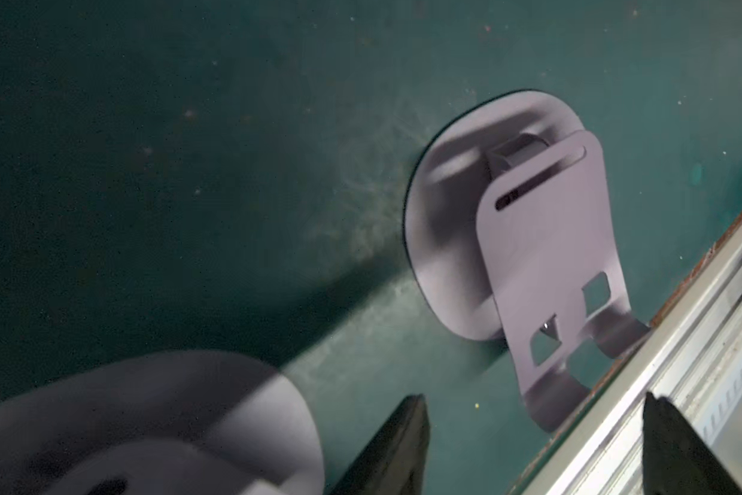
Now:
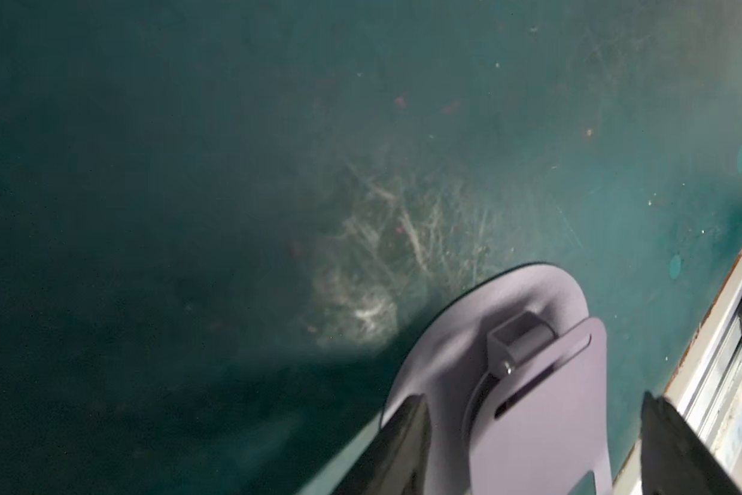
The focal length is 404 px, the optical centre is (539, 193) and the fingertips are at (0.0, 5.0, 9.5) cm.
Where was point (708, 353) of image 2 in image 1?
[718, 281]
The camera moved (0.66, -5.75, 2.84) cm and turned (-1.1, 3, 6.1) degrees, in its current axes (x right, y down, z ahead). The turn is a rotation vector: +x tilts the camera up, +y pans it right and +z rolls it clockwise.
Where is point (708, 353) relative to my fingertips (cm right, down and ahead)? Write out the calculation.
Same point in image 1: (718, 281)
Lens distortion: small
With the camera's turn undone = (718, 281) rotated by (1.1, -3, -6.1) degrees = (700, 253)
Disparity in y = 253 − 353 = -100 px
Pixels from centre = 253 − 193 = 60 px
Depth = (focal length × move down − pixels from centre × move ahead) / disparity = (404 × (-5.75) − 60 × 2.84) / (-100) = (-2323 − 170.4) / (-100) = -2493.4 / (-100) = 24.9 cm
Right of the camera ≈ 10.5 cm
Down from the camera ≈ 9.3 cm
From the fingertips = (right, down, depth) − fingertips = (10.5, 9.3, 24.9) − (0.0, 5.0, 9.5) = (10.5, 4.3, 15.4) cm
Between the fingers? no
